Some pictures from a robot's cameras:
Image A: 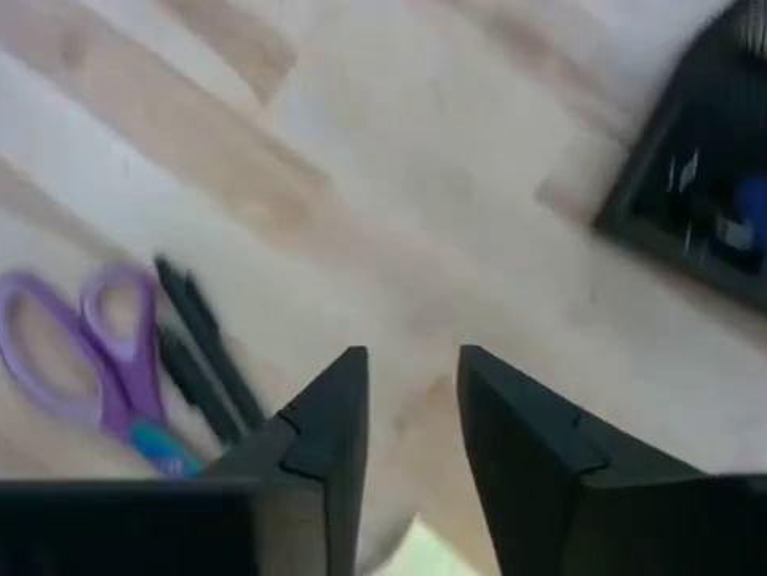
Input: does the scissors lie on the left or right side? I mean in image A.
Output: left
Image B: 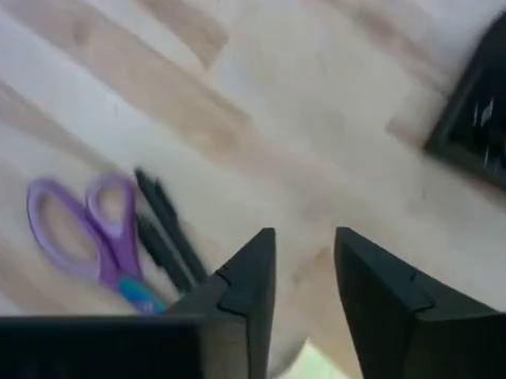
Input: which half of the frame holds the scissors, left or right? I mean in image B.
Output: left
